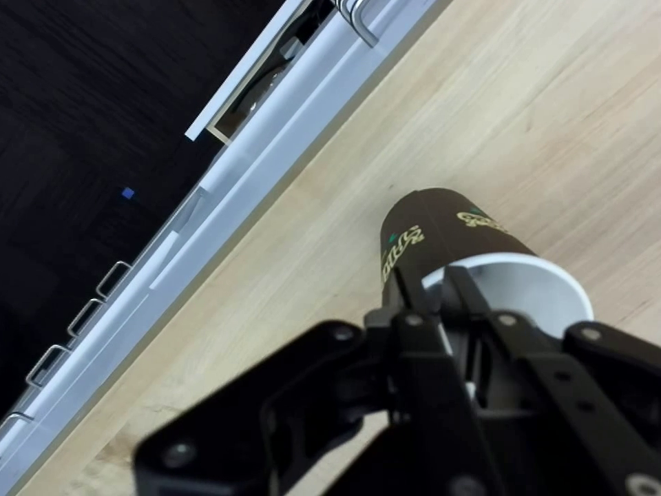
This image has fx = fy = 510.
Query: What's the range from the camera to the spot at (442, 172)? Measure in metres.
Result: around 0.282 m
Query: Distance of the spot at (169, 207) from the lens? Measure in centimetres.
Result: around 124.9 cm
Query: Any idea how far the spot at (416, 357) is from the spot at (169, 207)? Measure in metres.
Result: around 1.224 m
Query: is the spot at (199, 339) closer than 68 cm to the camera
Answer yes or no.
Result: yes
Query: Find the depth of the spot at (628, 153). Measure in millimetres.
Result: around 281 mm
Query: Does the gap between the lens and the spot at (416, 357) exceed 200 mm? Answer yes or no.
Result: no
